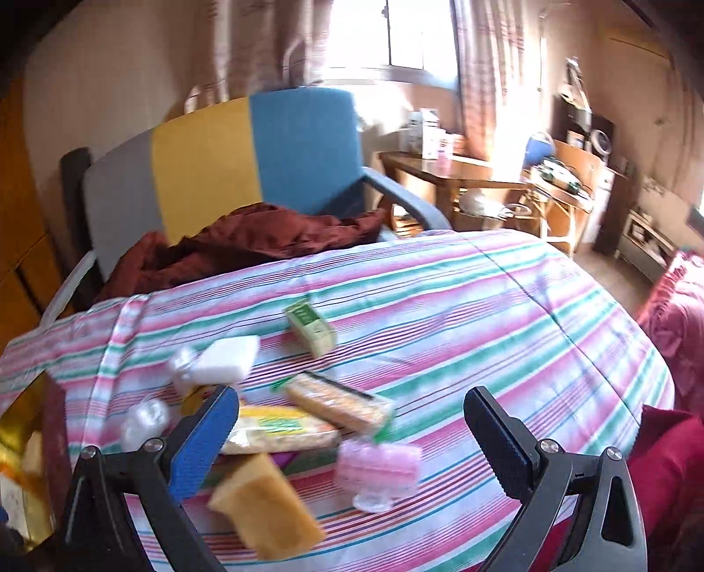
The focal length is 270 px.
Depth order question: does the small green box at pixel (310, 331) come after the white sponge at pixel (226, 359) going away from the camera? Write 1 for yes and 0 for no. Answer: 1
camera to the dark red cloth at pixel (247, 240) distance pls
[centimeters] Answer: 52.3cm
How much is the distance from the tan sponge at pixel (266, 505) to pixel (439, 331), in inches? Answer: 10.7in
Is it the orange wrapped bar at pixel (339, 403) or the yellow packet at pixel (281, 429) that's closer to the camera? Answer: The yellow packet
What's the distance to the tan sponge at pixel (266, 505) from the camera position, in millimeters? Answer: 132mm
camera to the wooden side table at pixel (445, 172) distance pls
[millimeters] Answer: 863mm
